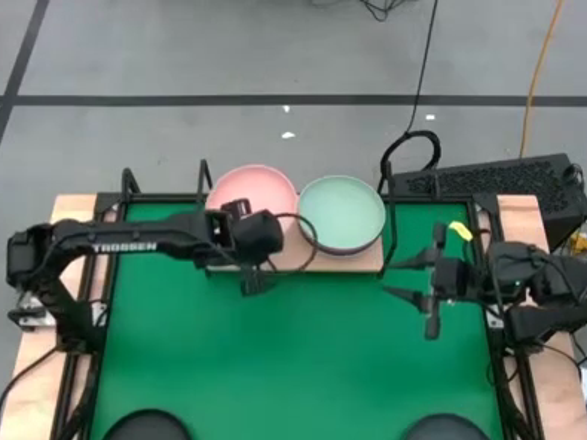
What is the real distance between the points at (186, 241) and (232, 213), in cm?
19.4
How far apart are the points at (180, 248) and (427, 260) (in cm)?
37.9
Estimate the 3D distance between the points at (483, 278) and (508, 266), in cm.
7.7
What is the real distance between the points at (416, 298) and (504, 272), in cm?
14.1
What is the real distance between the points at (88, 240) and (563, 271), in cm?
68.6
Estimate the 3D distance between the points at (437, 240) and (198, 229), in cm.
36.7
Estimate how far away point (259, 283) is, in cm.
88.0
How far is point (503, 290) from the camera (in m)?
0.668
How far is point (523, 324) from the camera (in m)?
0.899
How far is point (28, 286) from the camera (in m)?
0.687
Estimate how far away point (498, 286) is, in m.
0.665
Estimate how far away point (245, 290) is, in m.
0.890
